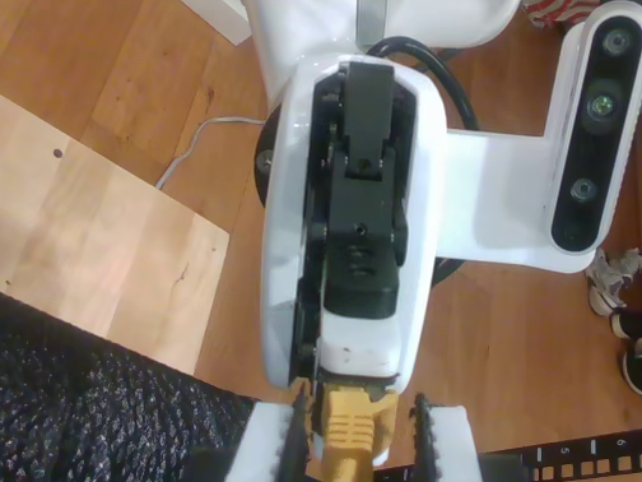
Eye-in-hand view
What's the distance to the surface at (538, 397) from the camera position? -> 2819mm
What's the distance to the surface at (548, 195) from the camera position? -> 277mm
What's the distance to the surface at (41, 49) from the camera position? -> 1808mm
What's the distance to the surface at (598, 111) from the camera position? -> 256mm
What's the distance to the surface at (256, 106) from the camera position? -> 2261mm
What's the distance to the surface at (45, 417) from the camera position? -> 486mm
